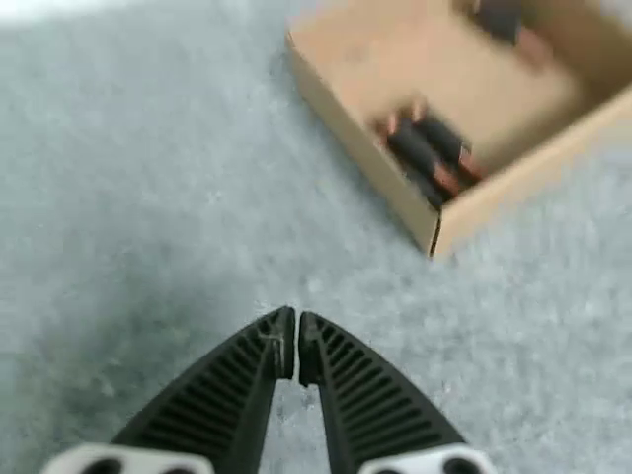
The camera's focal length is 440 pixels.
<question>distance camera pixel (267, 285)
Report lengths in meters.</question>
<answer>around 0.262 meters</answer>
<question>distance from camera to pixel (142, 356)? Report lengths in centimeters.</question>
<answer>around 25.6 centimeters</answer>
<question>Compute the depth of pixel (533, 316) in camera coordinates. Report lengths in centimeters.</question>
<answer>around 23.7 centimeters</answer>
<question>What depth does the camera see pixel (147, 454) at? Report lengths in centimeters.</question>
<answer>around 7.4 centimeters</answer>
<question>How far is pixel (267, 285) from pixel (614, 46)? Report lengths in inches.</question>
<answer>around 9.6 inches</answer>
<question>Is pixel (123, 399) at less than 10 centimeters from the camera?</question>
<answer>no</answer>
